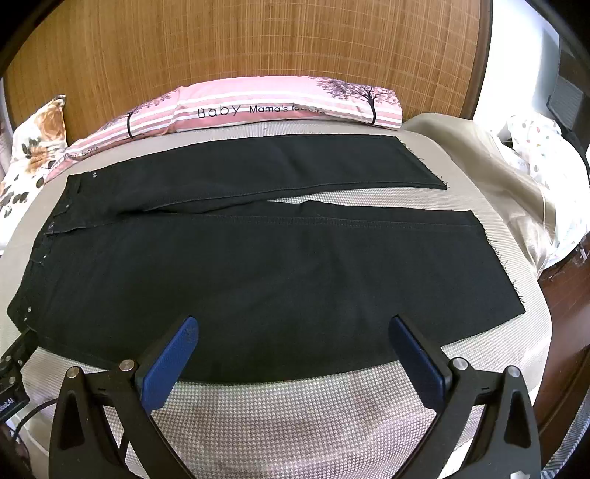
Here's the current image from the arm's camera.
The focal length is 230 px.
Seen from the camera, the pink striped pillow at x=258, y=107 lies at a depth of 409 mm.
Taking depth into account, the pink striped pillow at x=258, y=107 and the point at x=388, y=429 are 545 mm apart.
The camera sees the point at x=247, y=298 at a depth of 197 mm.
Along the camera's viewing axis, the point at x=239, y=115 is 415 mm out.
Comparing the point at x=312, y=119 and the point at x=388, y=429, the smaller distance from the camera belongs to the point at x=388, y=429.
